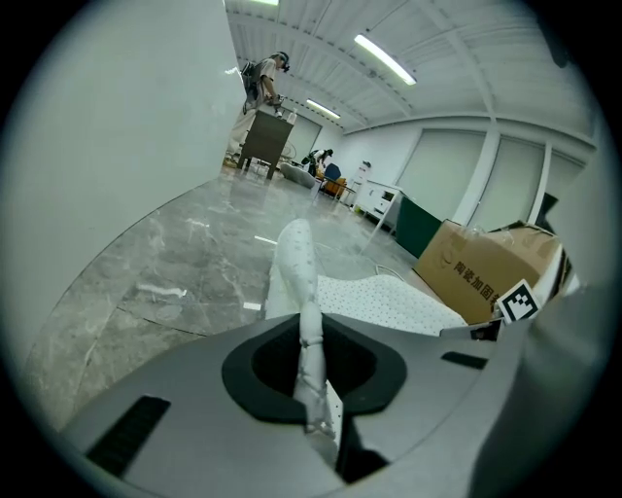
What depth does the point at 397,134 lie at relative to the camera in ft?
9.56

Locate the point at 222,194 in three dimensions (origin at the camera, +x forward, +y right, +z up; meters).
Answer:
(0.612, -0.409, 0.238)

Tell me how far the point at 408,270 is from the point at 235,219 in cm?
104.6

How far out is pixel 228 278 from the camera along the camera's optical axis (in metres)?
0.25

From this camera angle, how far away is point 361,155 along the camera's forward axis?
4113 mm

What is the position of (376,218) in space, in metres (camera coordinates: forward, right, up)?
(3.072, 1.502, 0.585)

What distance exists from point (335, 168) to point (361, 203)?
1.16 metres

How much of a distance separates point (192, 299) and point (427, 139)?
163.73 inches

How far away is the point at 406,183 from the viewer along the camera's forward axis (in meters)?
2.66

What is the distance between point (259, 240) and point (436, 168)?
3385 mm

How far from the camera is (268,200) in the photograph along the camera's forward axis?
838 millimetres

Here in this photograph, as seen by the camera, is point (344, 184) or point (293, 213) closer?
point (293, 213)

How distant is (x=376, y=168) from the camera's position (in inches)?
134.72

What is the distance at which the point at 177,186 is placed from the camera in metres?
0.38

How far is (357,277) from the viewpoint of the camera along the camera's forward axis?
0.47 m

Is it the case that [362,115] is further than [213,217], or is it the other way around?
[362,115]

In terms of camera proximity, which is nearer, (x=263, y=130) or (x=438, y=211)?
(x=263, y=130)

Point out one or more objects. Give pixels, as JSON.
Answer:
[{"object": "mat", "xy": [389, 297]}]
